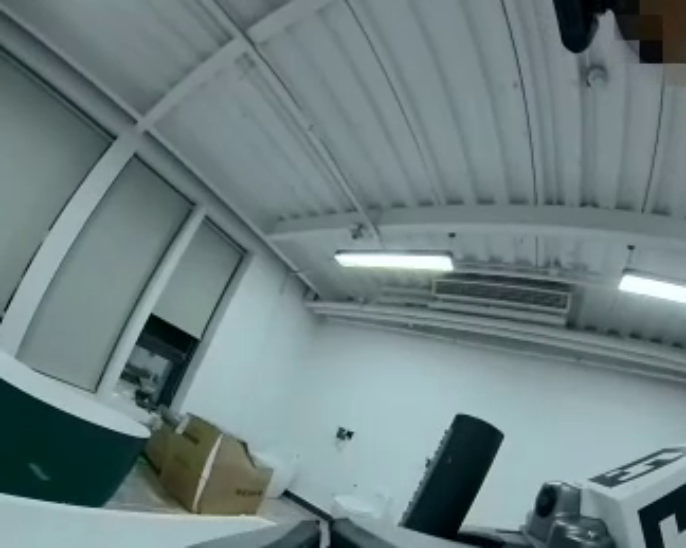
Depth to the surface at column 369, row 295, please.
I'd say 4.260 m.
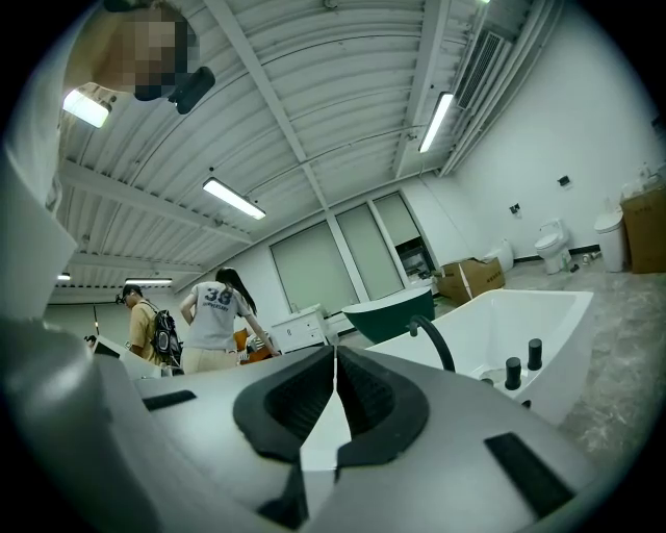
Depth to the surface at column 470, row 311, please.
I'd say 0.831 m.
